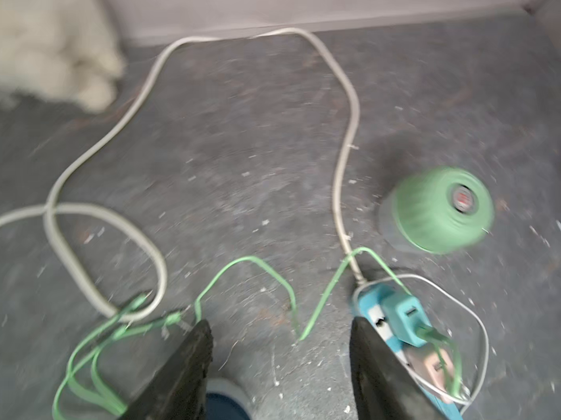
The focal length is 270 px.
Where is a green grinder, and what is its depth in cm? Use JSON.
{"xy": [436, 212], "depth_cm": 26.7}
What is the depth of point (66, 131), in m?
0.36
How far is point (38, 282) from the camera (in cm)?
30.0
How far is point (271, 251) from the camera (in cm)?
34.2
